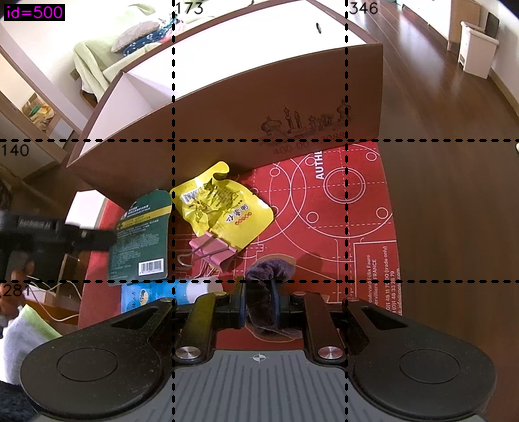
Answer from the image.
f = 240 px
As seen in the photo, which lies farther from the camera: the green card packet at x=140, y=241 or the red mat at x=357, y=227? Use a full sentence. Comparing the red mat at x=357, y=227 and the green card packet at x=140, y=241, the more distant object is the green card packet.
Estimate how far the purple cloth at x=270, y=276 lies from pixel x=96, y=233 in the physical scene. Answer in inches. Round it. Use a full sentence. The estimated distance from the purple cloth at x=270, y=276 to pixel x=96, y=233 is 8 in.
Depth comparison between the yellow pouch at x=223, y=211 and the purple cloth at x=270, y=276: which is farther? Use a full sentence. Looking at the yellow pouch at x=223, y=211 and the purple cloth at x=270, y=276, the one further back is the yellow pouch.
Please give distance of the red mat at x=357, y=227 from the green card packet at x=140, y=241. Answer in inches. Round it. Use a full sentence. From the red mat at x=357, y=227 to the green card packet at x=140, y=241 it is 9 in.
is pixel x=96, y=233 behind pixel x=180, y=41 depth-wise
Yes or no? no
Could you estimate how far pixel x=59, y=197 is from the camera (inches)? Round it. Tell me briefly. Measured from the camera, pixel x=59, y=197 is 68 in away.
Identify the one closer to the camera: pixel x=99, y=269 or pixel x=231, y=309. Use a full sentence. Of pixel x=231, y=309 and pixel x=99, y=269, the one nearer the lens is pixel x=231, y=309.
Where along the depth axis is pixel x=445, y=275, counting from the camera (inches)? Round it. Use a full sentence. From where the picture was taken, pixel x=445, y=275 is about 27 in away.
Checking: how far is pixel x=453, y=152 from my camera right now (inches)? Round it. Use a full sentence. Relative to the camera, pixel x=453, y=152 sits at a depth of 34 in.
